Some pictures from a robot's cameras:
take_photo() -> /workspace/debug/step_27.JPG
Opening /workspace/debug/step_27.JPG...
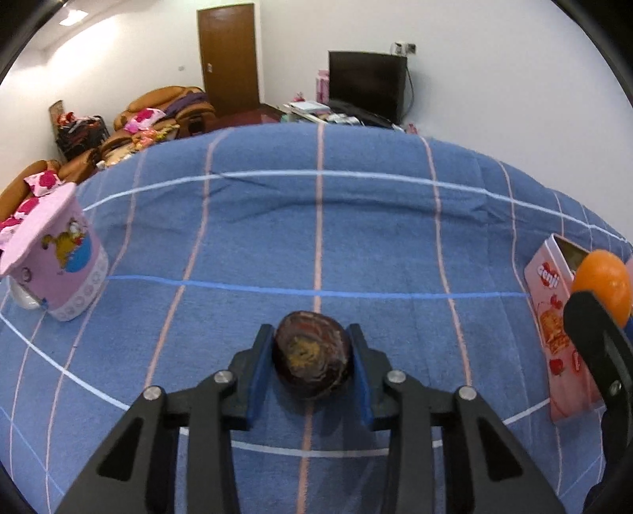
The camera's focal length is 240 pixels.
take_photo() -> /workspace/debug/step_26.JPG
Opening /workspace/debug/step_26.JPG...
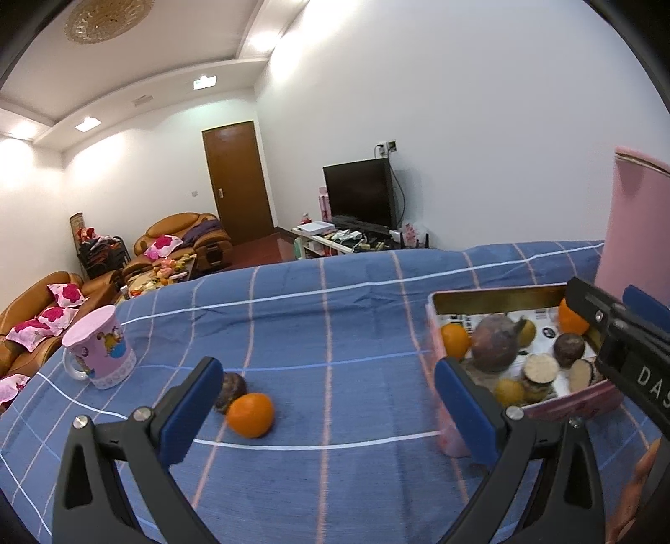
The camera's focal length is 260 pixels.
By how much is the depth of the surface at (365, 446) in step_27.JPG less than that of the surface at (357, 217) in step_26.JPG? 171.7 cm
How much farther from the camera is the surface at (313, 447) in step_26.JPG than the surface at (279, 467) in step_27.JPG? 7.7 cm
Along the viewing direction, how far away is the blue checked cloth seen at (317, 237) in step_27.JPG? approx. 16.7 cm
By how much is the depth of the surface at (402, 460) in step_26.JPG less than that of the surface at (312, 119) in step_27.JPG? 137.3 cm
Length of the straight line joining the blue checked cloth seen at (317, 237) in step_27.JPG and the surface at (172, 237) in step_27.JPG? approx. 11.7 cm
